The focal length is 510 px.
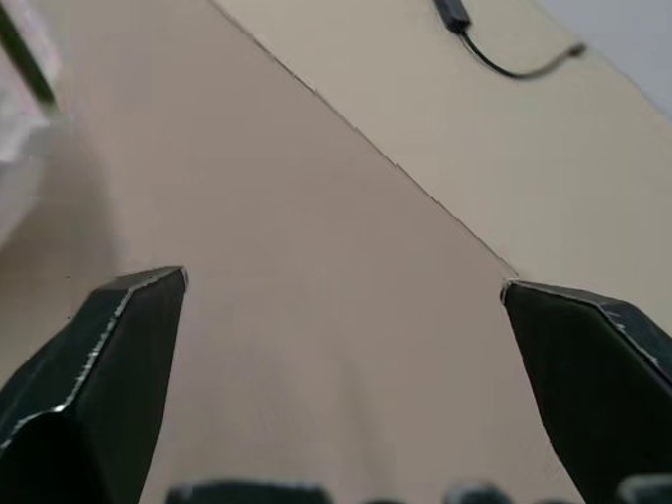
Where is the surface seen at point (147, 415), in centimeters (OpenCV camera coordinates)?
(-2.9, 2.5, 7.4)

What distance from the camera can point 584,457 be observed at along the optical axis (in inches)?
2.99

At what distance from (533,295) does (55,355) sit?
0.08 m

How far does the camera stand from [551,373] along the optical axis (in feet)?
0.28

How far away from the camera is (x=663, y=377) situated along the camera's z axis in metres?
0.06

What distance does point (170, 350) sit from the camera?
89 mm

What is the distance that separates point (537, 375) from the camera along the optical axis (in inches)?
3.54

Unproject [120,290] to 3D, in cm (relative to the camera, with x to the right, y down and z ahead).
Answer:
(-3.2, 0.6, 7.3)

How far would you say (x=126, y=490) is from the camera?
0.07 metres

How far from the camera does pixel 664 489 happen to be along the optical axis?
0.05m

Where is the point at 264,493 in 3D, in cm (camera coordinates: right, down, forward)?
(-0.8, 2.7, 5.6)

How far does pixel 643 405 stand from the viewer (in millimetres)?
65

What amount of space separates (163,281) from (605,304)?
0.230ft

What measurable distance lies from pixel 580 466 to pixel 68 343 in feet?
0.25

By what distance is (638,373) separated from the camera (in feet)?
0.22
